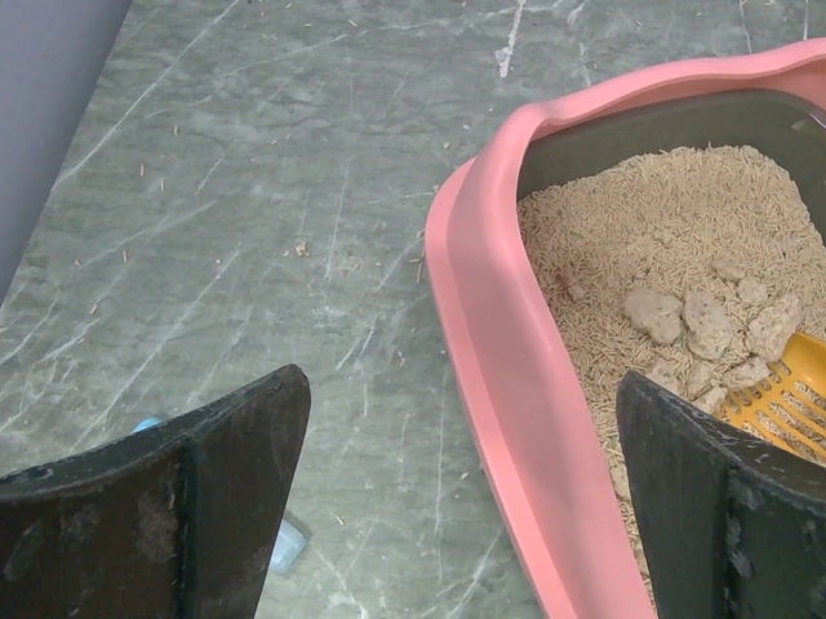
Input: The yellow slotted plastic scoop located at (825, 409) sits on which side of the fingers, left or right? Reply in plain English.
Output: The side of the gripper that the yellow slotted plastic scoop located at (825, 409) is on is the right.
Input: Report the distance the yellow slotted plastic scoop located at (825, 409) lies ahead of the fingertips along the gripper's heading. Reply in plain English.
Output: Depth-wise, along the approach, the yellow slotted plastic scoop located at (825, 409) lies in front of the fingers by 8.3 cm.
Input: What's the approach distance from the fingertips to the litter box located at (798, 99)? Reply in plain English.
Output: The forward offset of the litter box located at (798, 99) from the gripper's fingertips along the approach axis is 23.0 cm.
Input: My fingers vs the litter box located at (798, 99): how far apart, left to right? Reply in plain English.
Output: To be in line with the litter box located at (798, 99), the fingertips should slide 19.2 cm right.
